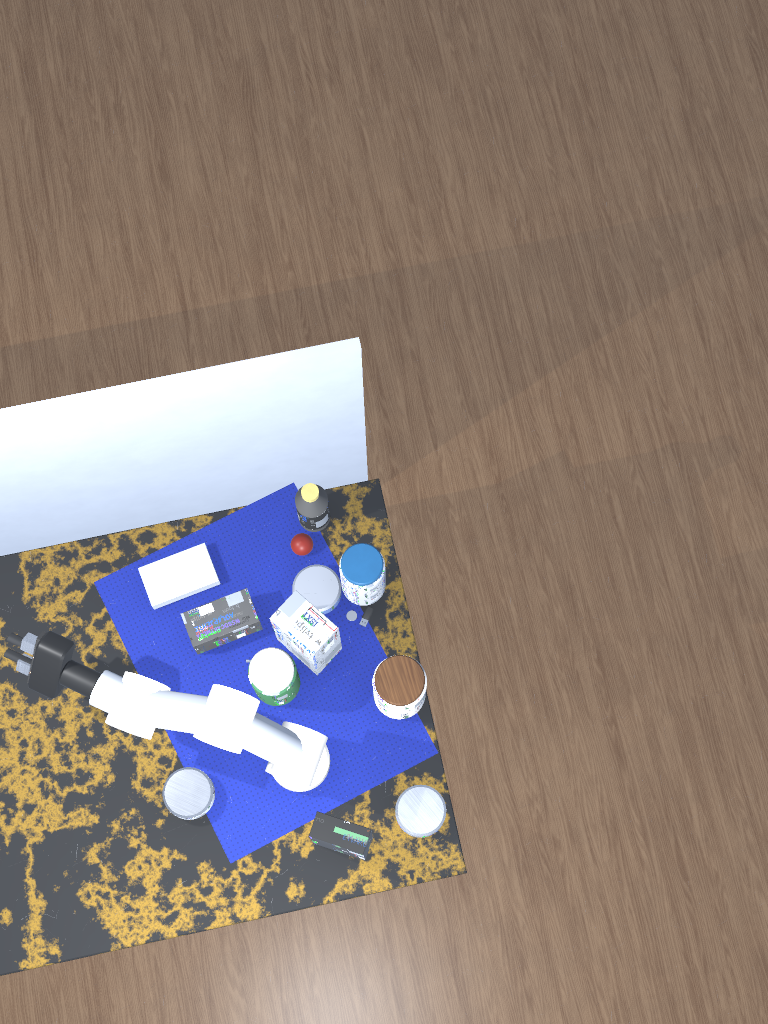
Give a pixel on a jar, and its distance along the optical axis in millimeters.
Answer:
(274, 676), 2496 millimeters

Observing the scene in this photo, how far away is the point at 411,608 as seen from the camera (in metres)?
3.407

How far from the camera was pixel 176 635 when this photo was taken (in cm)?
265.4

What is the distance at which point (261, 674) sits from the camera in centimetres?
249.7

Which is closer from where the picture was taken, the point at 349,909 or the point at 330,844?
the point at 330,844

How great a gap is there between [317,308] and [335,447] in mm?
609

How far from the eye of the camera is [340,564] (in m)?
2.548

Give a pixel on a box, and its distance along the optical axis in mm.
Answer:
[306, 632], 2472 mm

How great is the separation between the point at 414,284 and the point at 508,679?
97.0 cm

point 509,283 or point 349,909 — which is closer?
point 349,909

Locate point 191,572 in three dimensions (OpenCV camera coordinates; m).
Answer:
(-0.336, 0.106, 2.657)

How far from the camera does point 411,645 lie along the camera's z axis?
264.7 centimetres

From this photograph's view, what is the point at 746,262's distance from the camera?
363.7cm

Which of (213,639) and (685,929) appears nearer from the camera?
(213,639)

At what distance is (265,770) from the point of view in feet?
8.150

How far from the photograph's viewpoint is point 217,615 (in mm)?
2592

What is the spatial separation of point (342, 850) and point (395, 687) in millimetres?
277

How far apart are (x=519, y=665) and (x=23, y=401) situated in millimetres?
1299

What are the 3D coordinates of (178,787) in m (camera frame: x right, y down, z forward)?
(-0.344, 0.461, 2.547)
